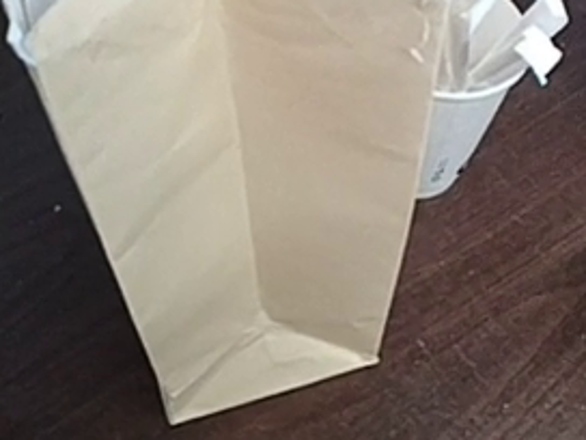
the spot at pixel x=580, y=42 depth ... 48.8cm
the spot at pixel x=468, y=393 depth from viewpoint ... 36.1cm
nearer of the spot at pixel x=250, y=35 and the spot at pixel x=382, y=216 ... the spot at pixel x=250, y=35
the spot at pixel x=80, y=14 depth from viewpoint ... 12.9cm
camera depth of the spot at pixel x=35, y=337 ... 37.3cm
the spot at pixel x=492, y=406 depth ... 35.8cm
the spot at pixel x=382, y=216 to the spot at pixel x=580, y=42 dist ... 34.1cm
